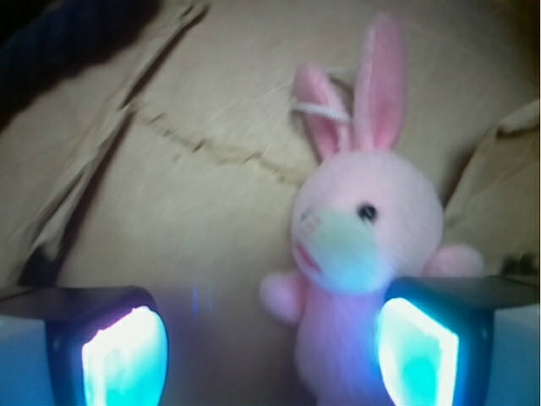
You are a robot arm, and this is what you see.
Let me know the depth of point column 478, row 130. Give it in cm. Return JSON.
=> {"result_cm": 8.1}
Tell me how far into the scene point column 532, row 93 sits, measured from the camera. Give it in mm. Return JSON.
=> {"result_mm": 80}
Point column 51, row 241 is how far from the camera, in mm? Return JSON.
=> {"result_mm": 80}
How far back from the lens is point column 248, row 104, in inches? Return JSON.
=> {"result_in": 3.4}
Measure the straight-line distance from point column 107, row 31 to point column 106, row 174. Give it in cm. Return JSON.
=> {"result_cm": 4.4}
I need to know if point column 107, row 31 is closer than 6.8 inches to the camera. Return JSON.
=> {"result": true}
